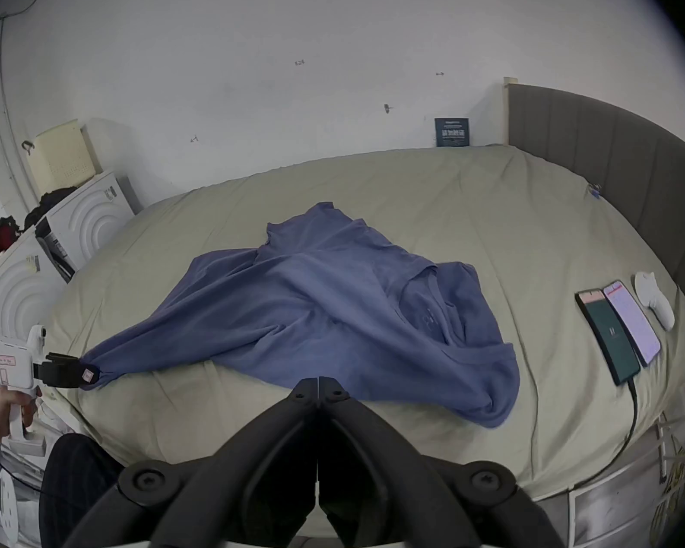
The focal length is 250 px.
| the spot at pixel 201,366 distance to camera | 11.5 inches |
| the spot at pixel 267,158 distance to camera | 43.8 inches |
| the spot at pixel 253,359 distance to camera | 11.3 inches |
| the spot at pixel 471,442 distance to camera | 7.6 inches |
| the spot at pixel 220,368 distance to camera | 11.3 inches |
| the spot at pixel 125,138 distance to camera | 37.0 inches |
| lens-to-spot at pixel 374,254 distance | 16.3 inches |
